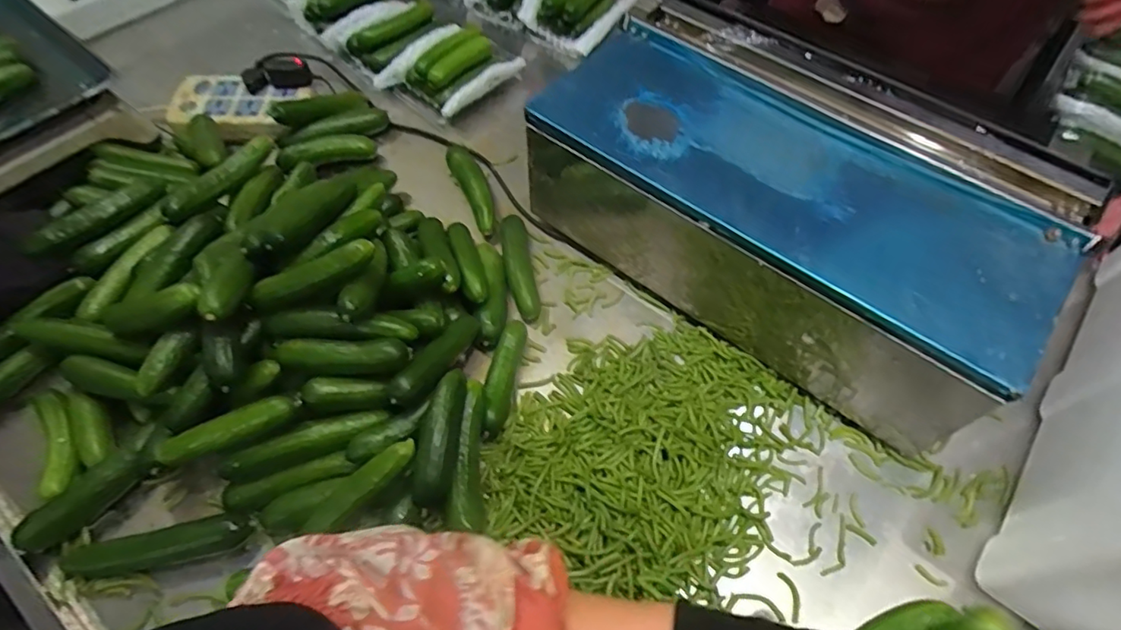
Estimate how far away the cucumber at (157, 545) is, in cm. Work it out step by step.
Edges: (61, 569), (253, 526)
Physical size ≈ 17.3 cm
Size in the image = √((253 - 61)² + (569 - 526)²) = 197 px
Focal length ≈ 570 px
Distance = focal length × physical size / size in the image = 570 × 17.3 / 197 = 50.1 cm
